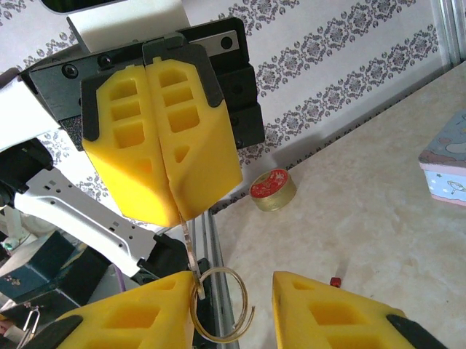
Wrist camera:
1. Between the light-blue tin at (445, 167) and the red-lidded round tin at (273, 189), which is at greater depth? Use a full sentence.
Of the light-blue tin at (445, 167) and the red-lidded round tin at (273, 189), the more distant from the viewpoint is the red-lidded round tin.
